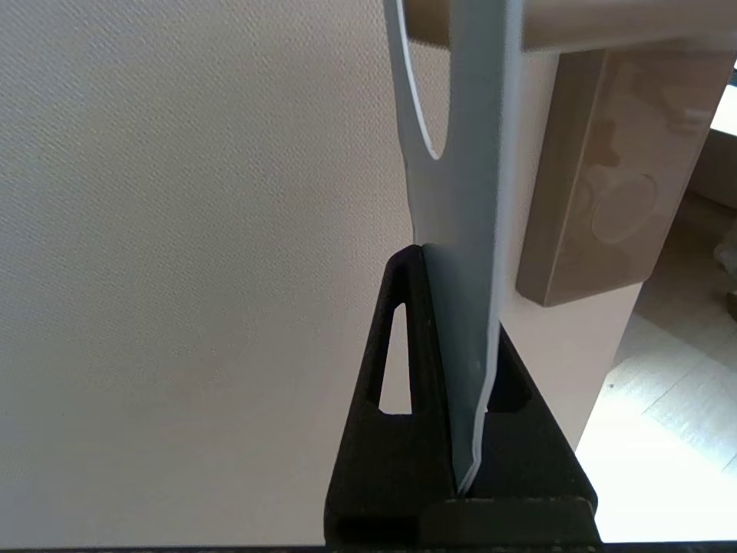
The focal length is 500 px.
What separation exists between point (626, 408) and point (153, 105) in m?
1.338

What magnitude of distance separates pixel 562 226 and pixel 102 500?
0.775ft

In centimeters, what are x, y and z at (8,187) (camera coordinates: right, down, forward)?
(-9.7, -2.4, 13.5)

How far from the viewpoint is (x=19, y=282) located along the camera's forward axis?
0.496 feet

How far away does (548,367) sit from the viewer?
310 millimetres

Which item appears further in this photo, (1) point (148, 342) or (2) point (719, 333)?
(2) point (719, 333)

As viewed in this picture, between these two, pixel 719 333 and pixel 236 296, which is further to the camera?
pixel 719 333

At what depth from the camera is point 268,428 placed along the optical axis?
0.235 meters

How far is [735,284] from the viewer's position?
1560 millimetres

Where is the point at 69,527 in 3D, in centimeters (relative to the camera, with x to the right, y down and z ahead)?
(-13.4, 11.2, 22.1)

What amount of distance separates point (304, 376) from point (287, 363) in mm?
13

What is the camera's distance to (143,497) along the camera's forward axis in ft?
0.749

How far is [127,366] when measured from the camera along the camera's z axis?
0.603 ft

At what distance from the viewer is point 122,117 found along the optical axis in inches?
5.40

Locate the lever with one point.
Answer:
(620,24)

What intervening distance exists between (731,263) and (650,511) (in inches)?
38.17

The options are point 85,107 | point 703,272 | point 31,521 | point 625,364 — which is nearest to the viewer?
point 85,107

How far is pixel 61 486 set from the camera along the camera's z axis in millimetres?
205
